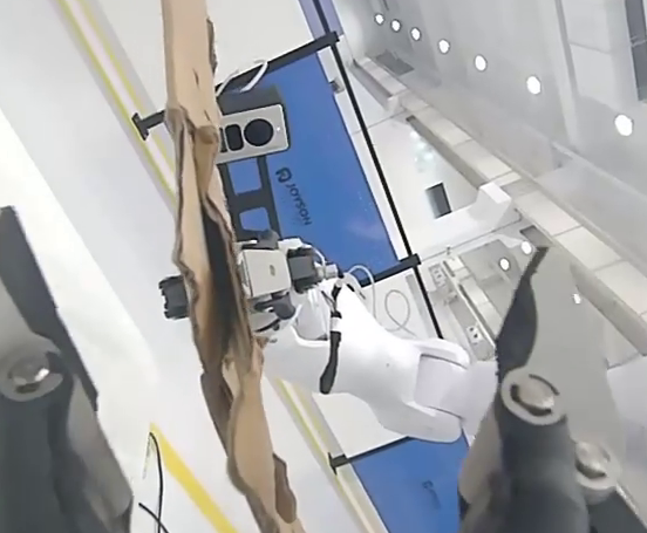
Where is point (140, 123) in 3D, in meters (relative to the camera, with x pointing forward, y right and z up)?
(2.807, -0.943, 0.734)

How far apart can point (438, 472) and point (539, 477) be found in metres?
4.08

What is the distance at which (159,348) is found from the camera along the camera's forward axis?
2187 millimetres

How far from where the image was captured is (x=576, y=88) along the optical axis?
5.58 m

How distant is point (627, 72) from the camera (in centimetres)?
492.1

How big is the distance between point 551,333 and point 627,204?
6.15 metres

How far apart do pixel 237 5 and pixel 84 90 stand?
2.751ft

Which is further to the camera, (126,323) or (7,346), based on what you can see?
(126,323)

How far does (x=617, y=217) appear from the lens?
569.2 centimetres

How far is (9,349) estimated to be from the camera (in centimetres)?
8.1

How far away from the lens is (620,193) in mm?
5529

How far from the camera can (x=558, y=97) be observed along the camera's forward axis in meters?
5.89

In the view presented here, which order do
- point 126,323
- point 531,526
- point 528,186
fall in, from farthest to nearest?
1. point 528,186
2. point 126,323
3. point 531,526

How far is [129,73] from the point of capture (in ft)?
9.07

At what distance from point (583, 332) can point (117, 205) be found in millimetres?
2403

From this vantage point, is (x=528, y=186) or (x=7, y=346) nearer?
(x=7, y=346)

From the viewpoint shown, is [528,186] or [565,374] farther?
[528,186]

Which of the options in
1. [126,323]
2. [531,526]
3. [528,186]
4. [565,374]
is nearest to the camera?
[531,526]

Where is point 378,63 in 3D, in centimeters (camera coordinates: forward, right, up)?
(756.2, 74.2, 275.7)

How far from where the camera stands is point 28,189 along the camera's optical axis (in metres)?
0.55

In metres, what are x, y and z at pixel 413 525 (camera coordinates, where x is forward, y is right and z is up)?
(4.072, 0.637, -1.842)

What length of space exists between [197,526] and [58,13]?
2.27 m

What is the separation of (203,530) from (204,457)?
30.1cm
